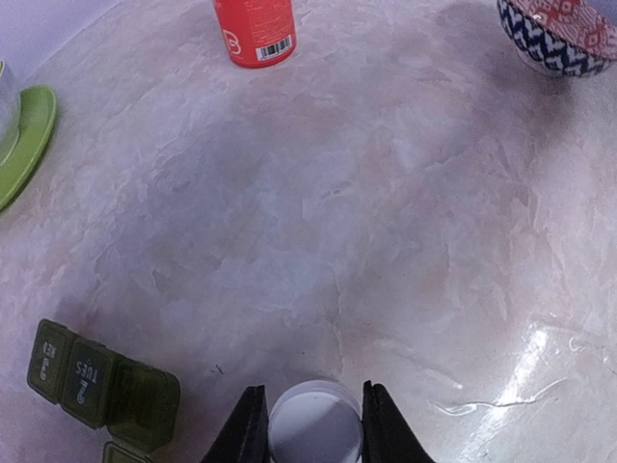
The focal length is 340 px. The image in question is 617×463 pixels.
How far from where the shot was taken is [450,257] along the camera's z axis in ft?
0.531

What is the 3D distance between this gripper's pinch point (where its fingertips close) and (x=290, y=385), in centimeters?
5.4

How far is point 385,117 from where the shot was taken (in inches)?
7.85

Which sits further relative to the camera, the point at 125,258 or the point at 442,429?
the point at 125,258

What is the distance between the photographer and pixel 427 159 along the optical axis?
185 mm

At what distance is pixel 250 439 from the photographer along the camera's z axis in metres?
0.068

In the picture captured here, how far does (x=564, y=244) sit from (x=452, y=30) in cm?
19.5

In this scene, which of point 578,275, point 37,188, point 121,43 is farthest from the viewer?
point 121,43

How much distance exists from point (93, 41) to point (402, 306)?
1.299 ft

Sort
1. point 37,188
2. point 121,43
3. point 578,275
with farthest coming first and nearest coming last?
point 121,43 → point 37,188 → point 578,275

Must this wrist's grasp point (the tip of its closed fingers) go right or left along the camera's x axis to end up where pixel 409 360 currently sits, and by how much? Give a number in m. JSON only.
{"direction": "right", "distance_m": 0.044}

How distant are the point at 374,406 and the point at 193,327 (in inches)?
4.24

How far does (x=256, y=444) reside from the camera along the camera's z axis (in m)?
0.071

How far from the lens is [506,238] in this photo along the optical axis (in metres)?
0.163

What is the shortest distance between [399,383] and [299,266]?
0.074m

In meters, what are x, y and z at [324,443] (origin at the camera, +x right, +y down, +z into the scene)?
(0.004, 0.056, 0.078)

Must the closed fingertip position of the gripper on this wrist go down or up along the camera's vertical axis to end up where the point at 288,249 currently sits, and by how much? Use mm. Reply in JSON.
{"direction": "up", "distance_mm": 42}

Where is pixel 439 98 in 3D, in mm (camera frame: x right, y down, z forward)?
(86, -88, 203)

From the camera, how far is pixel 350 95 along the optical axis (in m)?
0.208

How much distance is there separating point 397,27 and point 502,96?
4.05 inches

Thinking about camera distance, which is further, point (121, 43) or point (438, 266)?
point (121, 43)

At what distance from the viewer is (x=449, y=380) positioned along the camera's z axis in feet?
0.455

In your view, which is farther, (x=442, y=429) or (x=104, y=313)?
(x=104, y=313)

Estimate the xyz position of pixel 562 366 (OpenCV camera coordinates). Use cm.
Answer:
(13.1, 6.9, 13.3)

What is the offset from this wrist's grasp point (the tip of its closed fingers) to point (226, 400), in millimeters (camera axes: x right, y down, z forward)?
(-40, 28, 49)

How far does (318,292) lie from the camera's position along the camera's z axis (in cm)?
16.0

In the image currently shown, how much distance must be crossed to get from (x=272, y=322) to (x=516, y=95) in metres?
0.226
